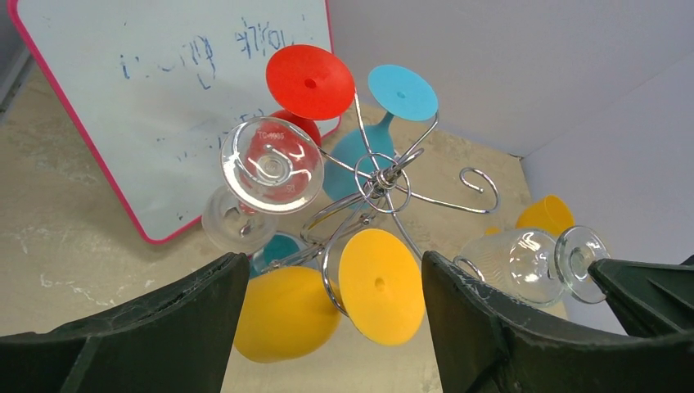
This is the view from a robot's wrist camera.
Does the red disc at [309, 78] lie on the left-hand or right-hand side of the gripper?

Left.

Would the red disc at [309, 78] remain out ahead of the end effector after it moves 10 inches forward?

No.

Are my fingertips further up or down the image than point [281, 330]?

Up.

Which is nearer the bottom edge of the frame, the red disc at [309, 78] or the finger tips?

The finger tips.

